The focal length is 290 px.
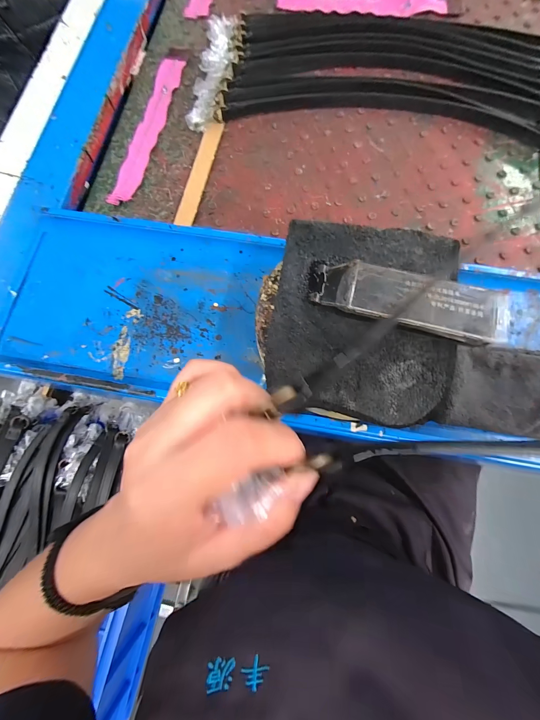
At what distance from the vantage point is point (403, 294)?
0.230m

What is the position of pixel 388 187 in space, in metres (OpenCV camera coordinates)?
(0.156, -0.228, 0.381)

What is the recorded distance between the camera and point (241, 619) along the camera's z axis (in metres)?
0.208

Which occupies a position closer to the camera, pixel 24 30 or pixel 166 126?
pixel 166 126

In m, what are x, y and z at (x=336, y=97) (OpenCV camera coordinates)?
(0.098, -0.387, 0.426)

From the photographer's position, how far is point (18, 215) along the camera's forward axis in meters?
0.355

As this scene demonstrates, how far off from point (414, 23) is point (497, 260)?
412mm

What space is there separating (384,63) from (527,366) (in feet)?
1.595

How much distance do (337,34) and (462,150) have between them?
275 mm

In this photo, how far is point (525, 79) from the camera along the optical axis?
40.6 cm

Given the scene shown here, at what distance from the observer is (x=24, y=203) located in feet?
1.169

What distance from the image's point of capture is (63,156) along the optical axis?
390mm

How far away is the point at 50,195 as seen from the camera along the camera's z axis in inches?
14.45

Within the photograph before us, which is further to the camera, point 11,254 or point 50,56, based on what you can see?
point 50,56

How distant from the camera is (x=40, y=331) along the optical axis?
320 millimetres

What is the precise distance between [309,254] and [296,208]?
15.3 centimetres

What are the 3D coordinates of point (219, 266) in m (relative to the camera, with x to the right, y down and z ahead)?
(-0.059, -0.109, 0.336)

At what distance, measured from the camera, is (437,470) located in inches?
19.92

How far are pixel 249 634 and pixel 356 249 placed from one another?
0.309 metres

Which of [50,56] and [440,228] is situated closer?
[440,228]

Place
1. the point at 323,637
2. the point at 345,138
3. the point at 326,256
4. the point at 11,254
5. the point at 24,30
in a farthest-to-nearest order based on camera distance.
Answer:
the point at 24,30, the point at 345,138, the point at 11,254, the point at 326,256, the point at 323,637

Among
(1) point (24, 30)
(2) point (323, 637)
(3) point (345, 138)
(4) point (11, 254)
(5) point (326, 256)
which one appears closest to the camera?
(2) point (323, 637)

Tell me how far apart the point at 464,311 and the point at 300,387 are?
0.462 ft
